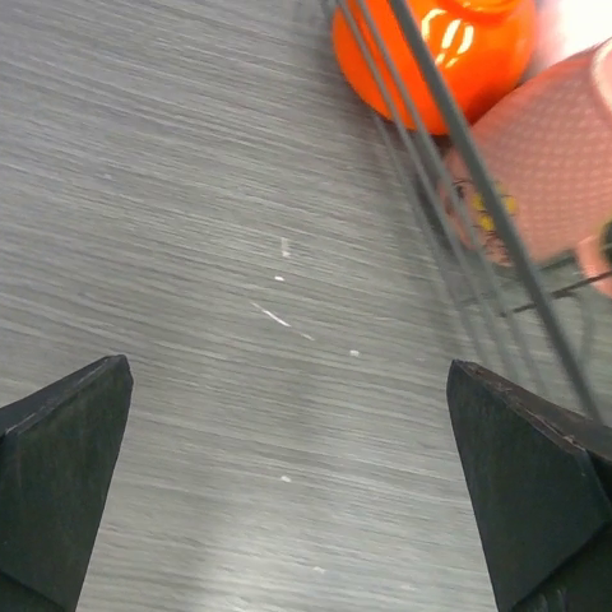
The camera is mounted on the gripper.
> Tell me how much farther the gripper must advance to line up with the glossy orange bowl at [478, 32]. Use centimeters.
Still 18.8 centimeters.
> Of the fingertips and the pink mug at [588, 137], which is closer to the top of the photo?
The pink mug at [588, 137] is nearer the top of the photo than the fingertips.
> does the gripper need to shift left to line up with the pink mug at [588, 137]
No.
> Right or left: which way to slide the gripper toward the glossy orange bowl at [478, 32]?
For the glossy orange bowl at [478, 32], it's right.
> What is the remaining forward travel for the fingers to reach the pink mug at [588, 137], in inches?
About 4.0 inches, forward only.
